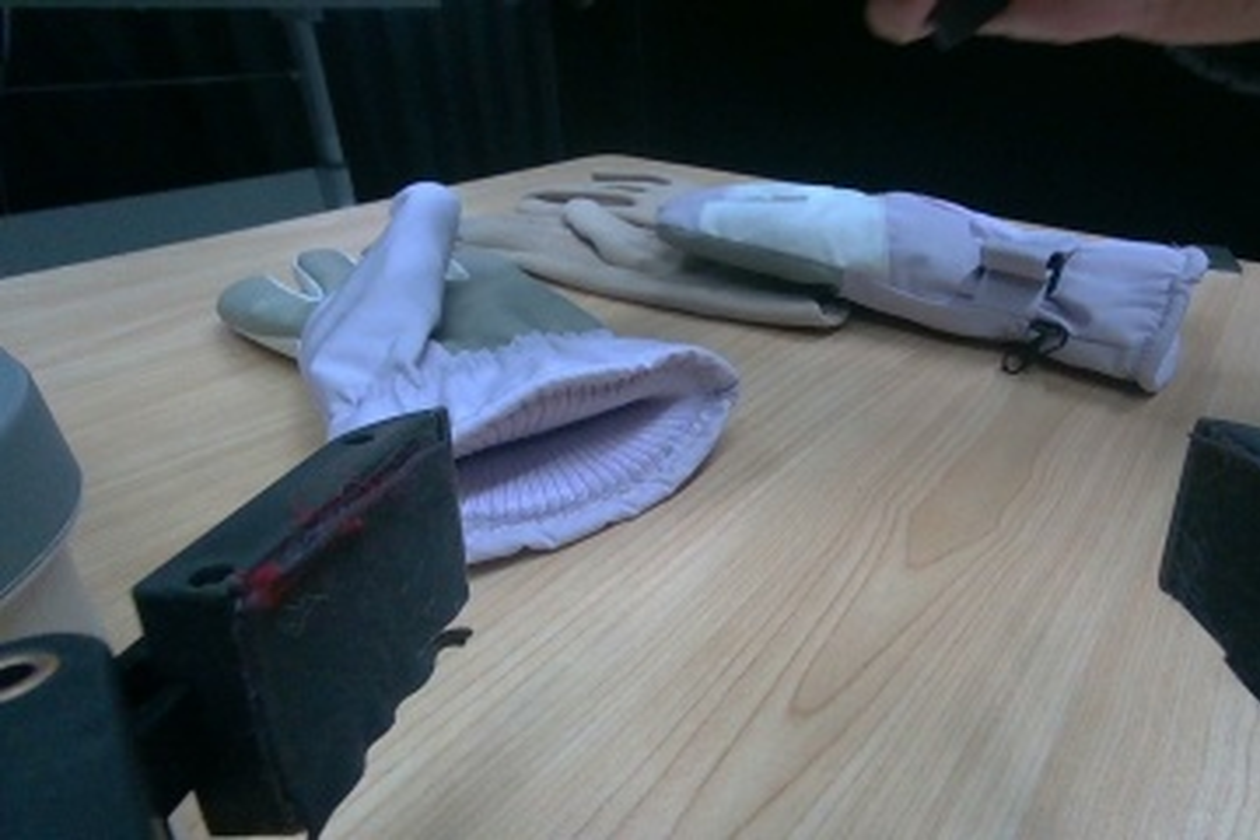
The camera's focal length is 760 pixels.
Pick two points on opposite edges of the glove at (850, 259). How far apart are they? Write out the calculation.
Real size ≈ 22.6 cm
Endpoints: (658, 222), (1180, 324)
Size in the image = √((1180 - 658)² + (324 - 222)²) = 532 px
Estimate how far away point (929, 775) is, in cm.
14.7
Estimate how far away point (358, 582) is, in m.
0.070
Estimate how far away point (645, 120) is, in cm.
84.3
